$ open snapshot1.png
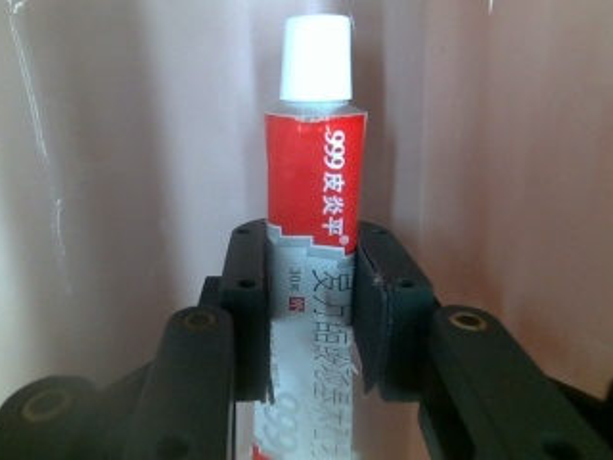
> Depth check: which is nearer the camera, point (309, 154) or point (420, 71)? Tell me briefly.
point (309, 154)
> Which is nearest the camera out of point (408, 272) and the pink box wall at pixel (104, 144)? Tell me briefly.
Point (408, 272) is closest.
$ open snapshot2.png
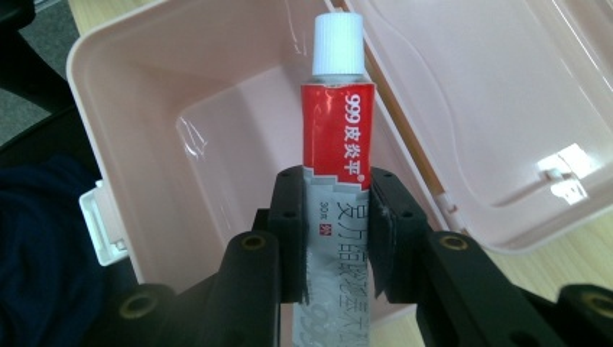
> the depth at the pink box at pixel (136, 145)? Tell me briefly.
It's 0.22 meters away.
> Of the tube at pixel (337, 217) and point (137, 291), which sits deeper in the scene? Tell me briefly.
That's the tube at pixel (337, 217).
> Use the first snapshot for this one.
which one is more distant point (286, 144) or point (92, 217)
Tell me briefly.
Looks like point (92, 217).
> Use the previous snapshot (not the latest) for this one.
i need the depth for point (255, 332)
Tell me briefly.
I'd estimate 0.08 meters.
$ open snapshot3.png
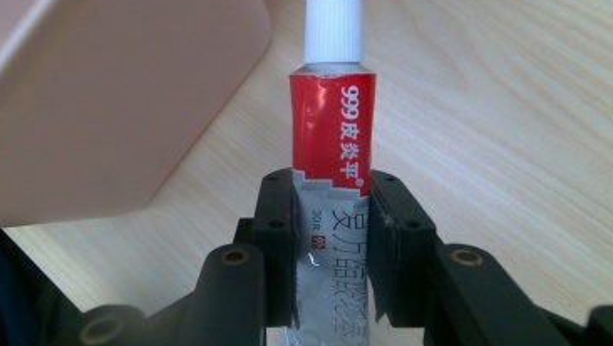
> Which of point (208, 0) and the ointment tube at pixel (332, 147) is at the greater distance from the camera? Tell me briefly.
That would be point (208, 0).
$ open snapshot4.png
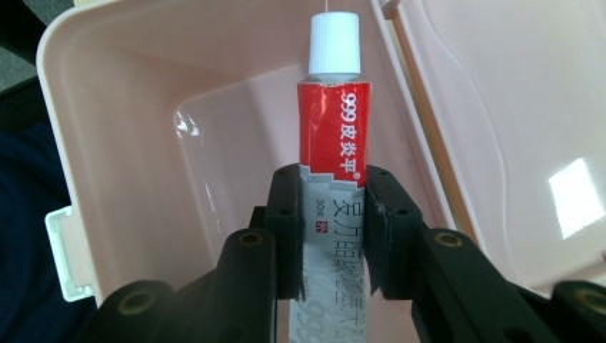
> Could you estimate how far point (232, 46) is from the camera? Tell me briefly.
The depth is 0.22 meters.
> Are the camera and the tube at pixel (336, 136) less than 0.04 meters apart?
No.
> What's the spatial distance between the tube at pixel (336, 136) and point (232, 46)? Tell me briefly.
Somewhere around 0.16 meters.
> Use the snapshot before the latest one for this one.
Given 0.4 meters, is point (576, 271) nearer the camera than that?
Yes.
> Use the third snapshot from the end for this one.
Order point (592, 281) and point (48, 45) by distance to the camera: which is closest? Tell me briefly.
Point (592, 281) is closest.
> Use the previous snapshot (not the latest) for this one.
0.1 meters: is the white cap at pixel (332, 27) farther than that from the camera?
No.
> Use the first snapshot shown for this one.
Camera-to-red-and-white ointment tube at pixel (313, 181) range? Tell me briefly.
Estimated at 0.08 meters.
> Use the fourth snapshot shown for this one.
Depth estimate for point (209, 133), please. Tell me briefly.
Somewhere near 0.27 meters.
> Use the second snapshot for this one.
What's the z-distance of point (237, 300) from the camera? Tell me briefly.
Its depth is about 0.05 meters.
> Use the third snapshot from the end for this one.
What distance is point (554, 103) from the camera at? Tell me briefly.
The depth is 0.25 meters.
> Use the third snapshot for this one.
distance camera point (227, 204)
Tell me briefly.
Roughly 0.21 meters from the viewpoint.
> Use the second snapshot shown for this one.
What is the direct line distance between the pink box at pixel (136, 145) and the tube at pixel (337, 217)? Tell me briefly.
~0.18 meters
